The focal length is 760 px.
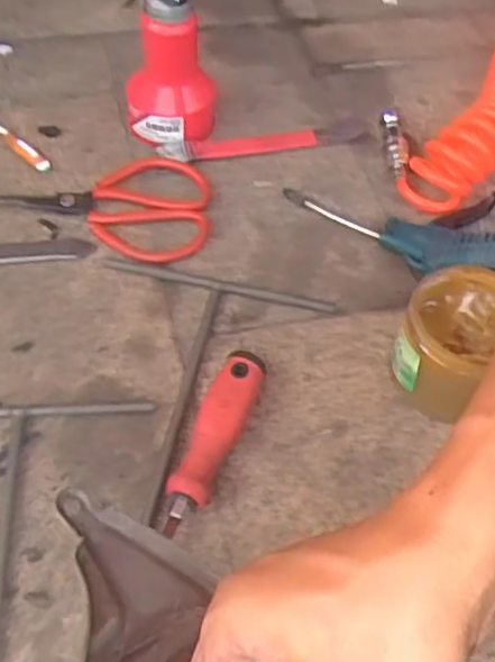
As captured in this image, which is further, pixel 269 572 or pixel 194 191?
pixel 194 191

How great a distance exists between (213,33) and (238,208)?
0.764 feet

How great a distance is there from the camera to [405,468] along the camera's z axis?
1.702 feet

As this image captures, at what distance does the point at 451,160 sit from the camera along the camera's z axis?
63.6 centimetres

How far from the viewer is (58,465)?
49.7 cm

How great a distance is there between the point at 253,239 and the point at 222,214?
0.036 metres

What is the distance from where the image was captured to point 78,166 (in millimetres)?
653

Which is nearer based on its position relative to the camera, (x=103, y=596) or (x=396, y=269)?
(x=103, y=596)

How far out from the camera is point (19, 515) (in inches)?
18.79

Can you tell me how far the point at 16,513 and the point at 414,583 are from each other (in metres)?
0.317

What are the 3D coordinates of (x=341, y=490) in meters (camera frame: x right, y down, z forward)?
(0.062, 0.105, 0.504)

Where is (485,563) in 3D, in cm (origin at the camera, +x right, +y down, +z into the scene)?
(7.2, 7.1, 23.4)

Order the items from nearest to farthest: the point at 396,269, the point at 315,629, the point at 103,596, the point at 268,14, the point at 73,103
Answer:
the point at 315,629 → the point at 103,596 → the point at 396,269 → the point at 73,103 → the point at 268,14

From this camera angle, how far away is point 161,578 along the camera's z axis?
0.318 metres

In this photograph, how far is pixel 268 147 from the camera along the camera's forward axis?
26.64 inches

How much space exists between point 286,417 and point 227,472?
0.058 metres

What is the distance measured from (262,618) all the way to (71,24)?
0.659 metres

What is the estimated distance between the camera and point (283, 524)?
488 millimetres

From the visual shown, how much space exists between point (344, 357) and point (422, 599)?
34.1cm

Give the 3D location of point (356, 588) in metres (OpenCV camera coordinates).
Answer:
(0.033, 0.078, 0.234)

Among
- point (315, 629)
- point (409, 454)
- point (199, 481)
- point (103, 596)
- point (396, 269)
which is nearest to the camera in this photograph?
point (315, 629)

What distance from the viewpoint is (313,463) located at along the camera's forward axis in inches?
20.22

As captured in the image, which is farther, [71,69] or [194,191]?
[71,69]
